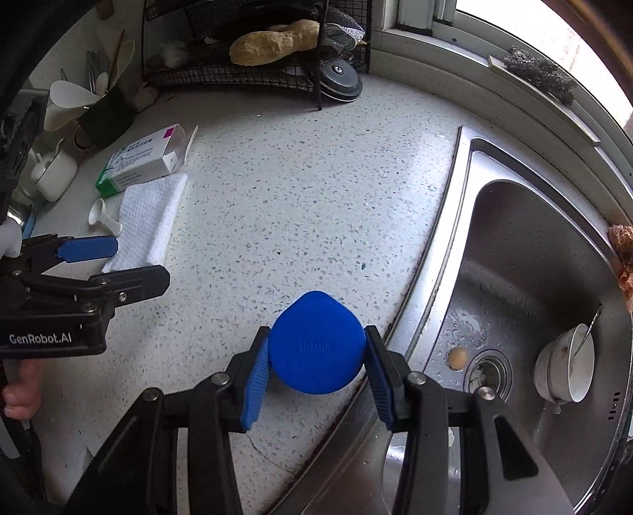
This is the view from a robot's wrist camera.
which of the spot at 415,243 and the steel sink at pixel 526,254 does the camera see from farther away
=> The steel sink at pixel 526,254 is farther.
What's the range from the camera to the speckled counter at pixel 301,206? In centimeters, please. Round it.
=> It's 17 cm away.
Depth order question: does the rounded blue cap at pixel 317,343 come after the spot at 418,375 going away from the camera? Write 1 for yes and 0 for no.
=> 1
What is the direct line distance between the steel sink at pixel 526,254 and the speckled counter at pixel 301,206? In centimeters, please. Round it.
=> My estimate is 32 cm.
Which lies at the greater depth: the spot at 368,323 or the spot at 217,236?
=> The spot at 217,236 is more distant.
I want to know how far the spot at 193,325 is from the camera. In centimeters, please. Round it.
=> Roughly 14 cm from the viewpoint.
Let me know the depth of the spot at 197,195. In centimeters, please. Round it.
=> About 18 cm from the camera.
